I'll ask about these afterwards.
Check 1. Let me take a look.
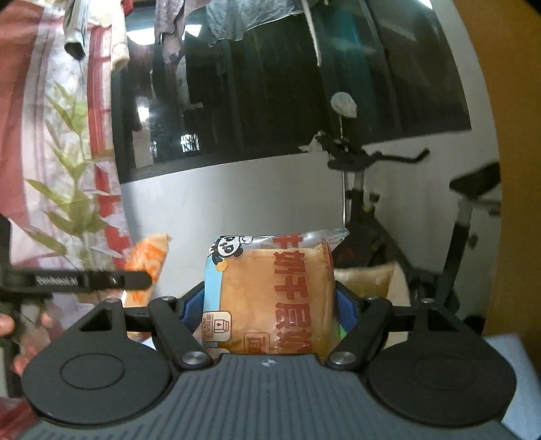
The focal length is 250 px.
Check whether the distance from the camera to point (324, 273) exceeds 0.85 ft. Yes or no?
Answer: no
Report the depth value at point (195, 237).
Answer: approximately 4.2 ft
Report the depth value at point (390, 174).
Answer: approximately 4.2 ft
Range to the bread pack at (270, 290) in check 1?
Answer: approximately 0.4 ft
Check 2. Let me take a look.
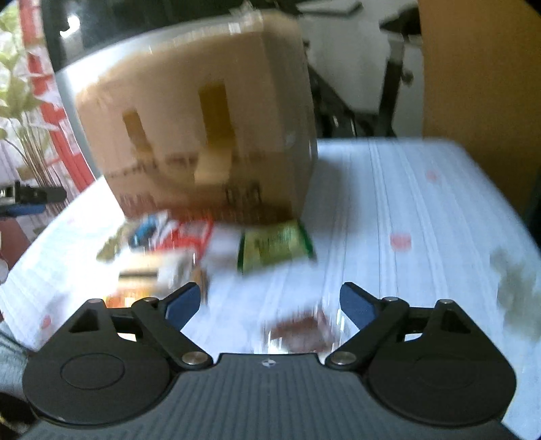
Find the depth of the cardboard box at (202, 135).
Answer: approximately 0.8 ft
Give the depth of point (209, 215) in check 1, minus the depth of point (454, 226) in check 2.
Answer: 3.5 ft
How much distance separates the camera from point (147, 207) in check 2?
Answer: approximately 1.1 ft
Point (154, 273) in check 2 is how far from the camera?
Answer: approximately 0.8 ft
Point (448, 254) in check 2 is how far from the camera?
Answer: approximately 0.7 ft
